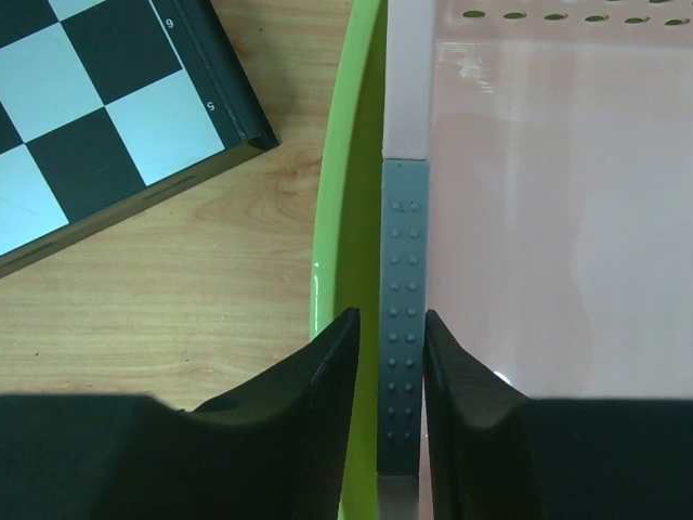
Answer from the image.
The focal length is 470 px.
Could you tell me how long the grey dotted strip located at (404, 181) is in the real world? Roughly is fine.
I'd say 8 centimetres.
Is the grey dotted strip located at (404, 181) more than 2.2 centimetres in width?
No.
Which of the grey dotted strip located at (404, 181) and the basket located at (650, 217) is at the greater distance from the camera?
The basket is deeper.
